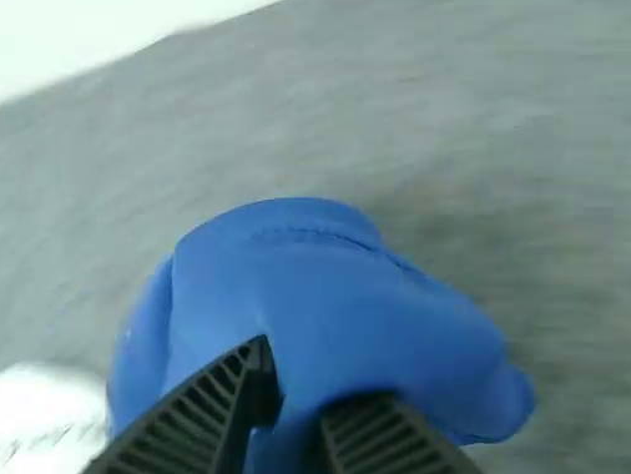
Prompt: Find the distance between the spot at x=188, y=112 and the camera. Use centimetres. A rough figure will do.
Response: 41

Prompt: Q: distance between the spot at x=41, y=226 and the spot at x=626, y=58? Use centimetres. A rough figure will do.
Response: 40

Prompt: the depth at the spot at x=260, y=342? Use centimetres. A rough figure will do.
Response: 13

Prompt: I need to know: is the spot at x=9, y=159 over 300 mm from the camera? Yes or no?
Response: Yes

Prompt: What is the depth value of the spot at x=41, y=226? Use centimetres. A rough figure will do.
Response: 40

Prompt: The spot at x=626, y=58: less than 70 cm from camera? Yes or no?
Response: Yes

